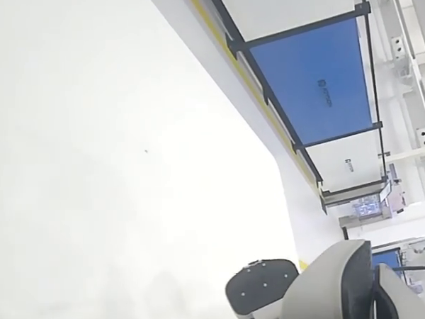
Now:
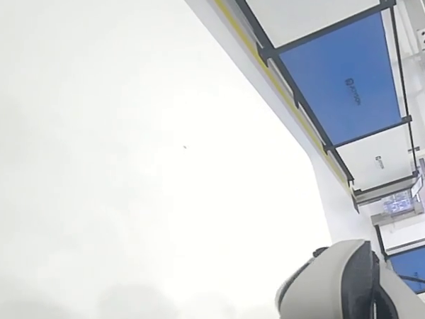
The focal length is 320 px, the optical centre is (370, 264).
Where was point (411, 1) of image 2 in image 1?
[387, 9]
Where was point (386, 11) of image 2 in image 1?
[361, 17]
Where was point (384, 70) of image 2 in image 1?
[357, 73]
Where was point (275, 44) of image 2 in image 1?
[246, 37]
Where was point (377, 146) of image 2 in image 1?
[348, 149]
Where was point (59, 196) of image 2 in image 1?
[18, 195]
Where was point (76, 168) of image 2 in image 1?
[36, 167]
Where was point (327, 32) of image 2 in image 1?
[301, 32]
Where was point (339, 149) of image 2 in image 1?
[309, 149]
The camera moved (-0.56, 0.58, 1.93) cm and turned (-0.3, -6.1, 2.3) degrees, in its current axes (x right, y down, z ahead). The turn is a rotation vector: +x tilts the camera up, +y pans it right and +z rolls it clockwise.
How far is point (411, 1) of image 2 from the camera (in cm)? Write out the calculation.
Match in image 1: (387, 9)
Lens distortion: small
Without the rotation = (387, 9) rotated by (0.3, 6.1, -2.3) degrees = (411, 3)
Disparity in y = 3 - 1 = 2 px, too small to triangulate
Depth by eye: about 500.1 cm
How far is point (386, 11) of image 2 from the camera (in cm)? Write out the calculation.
Match in image 1: (361, 17)
Lens distortion: small
Without the rotation = (361, 17) rotated by (0.3, 6.1, -2.3) degrees = (385, 14)
Disparity in y = 14 - 11 = 3 px, too small to triangulate
Depth by eye: about 199.0 cm
